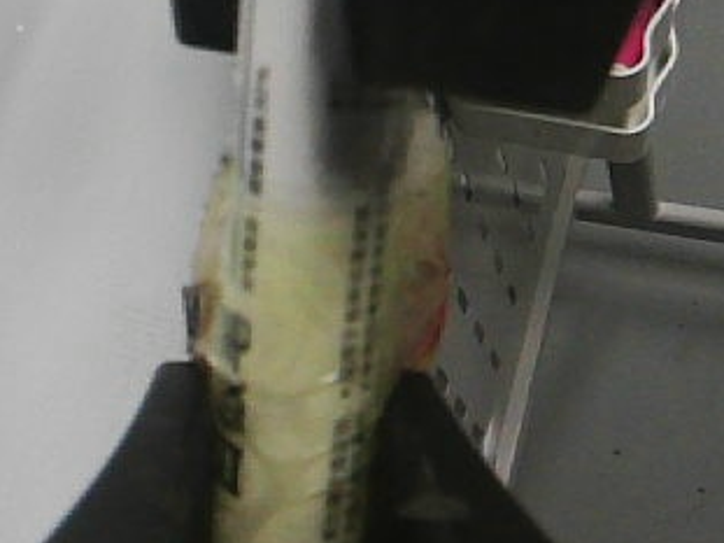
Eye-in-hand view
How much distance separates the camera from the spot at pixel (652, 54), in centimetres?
42.6

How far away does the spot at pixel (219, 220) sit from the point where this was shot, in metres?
0.102

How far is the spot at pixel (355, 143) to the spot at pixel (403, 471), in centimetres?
2.7

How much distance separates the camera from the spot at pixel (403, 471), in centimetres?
9.6

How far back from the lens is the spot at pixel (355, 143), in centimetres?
9.5

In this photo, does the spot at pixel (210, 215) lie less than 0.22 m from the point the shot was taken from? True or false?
True

